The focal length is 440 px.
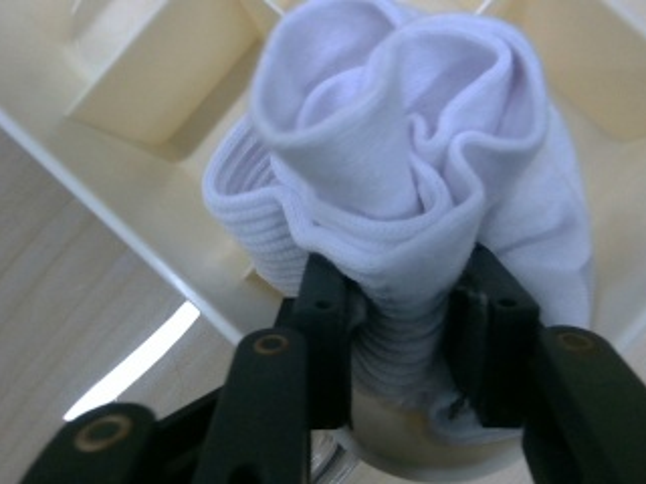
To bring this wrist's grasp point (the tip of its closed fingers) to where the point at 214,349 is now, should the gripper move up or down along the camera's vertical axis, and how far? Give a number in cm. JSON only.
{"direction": "down", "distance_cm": 3.3}

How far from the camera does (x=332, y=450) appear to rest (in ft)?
0.535

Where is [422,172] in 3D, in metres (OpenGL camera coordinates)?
(0.019, 0.013, -0.083)

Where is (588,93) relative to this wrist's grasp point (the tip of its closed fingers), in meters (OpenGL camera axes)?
(0.069, 0.057, -0.026)

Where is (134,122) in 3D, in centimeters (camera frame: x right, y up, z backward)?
(-5.9, 3.8, -14.3)

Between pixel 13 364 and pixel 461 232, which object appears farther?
pixel 13 364

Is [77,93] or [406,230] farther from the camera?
[77,93]

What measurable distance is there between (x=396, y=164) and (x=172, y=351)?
12.6cm

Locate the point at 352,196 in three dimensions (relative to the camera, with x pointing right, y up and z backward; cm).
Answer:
(0.6, 0.8, -8.2)

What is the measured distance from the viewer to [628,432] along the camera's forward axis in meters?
0.045

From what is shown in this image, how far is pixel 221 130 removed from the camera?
0.165m

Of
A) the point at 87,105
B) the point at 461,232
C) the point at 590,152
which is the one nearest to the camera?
the point at 461,232

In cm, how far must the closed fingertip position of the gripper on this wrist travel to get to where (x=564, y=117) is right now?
9.3

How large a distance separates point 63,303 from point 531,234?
16.8cm

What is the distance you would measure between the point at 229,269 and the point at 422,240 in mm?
48

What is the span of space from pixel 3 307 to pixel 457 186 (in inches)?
7.06

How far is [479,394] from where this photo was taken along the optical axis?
0.069 meters

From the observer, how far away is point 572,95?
14.5 cm

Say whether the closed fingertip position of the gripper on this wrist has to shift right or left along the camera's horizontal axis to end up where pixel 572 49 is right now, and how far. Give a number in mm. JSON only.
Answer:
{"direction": "right", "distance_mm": 56}

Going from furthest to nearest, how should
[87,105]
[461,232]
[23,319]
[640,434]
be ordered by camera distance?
[23,319]
[87,105]
[461,232]
[640,434]

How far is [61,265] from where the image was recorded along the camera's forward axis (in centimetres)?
17.5

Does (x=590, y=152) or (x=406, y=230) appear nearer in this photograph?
(x=406, y=230)

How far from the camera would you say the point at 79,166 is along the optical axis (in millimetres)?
98

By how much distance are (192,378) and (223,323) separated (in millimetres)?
94

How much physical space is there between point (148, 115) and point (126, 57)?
2.7 cm

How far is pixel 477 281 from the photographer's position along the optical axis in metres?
0.076

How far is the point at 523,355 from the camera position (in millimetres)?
67
